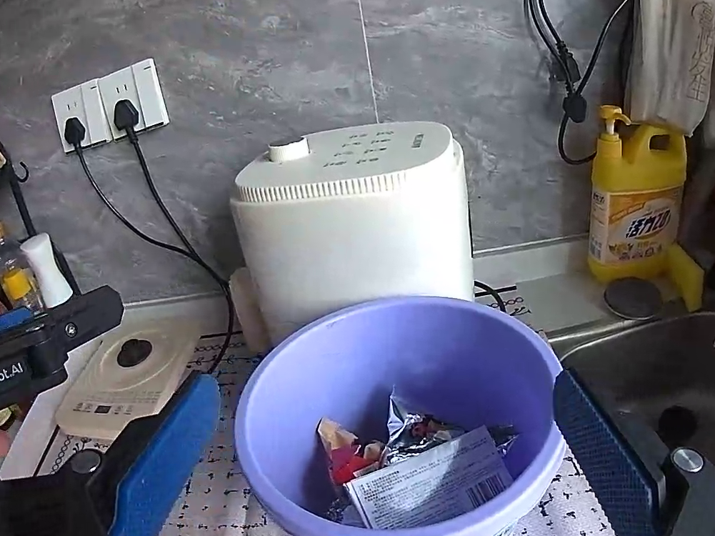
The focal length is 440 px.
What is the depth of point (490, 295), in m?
0.593
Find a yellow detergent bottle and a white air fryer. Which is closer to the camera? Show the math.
Yellow detergent bottle: pixel (636, 199), depth ≈ 49.2 cm
White air fryer: pixel (346, 216), depth ≈ 31.2 cm
Depths: 31.2 < 49.2
Closer to the camera: white air fryer
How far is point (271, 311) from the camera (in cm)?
38.1
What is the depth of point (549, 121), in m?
0.525
